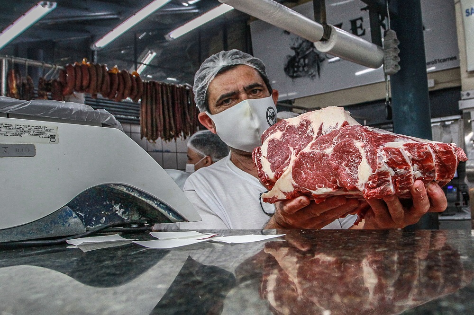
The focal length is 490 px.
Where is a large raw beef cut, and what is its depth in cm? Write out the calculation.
Pixel: (348, 160)
Opposite edges: (253, 154), (465, 160)
Span in the image = √((465 − 253)² + (160 − 154)²) = 212 px
Actual span ≈ 39.1 cm
Depth = focal length × actual span ÷ span in the image = 490 × 39.1 ÷ 212 = 90.4 cm
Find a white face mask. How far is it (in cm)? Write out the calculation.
Pixel: (245, 123)
Opposite edges: (219, 136), (276, 107)
Span in the image = √((276 − 219)² + (136 − 107)²) = 64 px
Actual span ≈ 16.2 cm
Depth = focal length × actual span ÷ span in the image = 490 × 16.2 ÷ 64 = 124.0 cm
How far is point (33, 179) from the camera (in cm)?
79.4
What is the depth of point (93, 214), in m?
0.895
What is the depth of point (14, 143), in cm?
78.5
